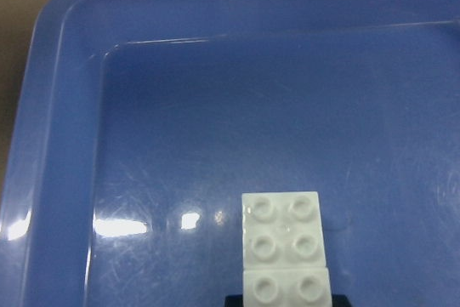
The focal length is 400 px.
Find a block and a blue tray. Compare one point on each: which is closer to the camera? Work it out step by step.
Block: pixel (283, 237), depth ≈ 15.7 cm
Blue tray: pixel (181, 93), depth ≈ 21.2 cm
Comparison: 15.7 < 21.2
Closer: block
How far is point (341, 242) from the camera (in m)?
0.176
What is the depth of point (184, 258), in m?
0.172
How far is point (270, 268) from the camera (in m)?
0.152
